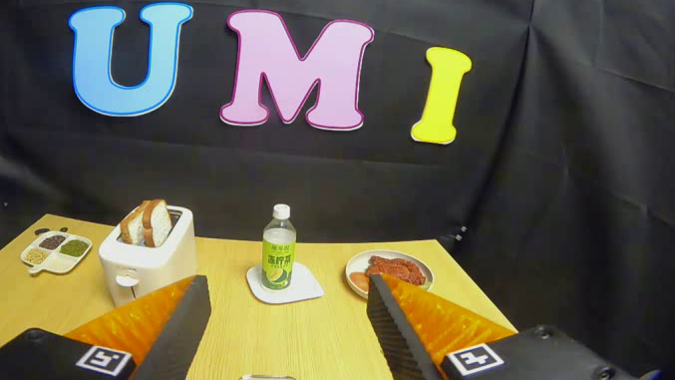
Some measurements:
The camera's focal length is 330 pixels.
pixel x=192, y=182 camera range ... 31.4 inches
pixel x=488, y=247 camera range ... 41.4 inches
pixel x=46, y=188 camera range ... 27.4 inches
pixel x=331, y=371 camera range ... 17.4 inches
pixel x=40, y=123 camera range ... 24.5 inches
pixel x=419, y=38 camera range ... 30.8 inches
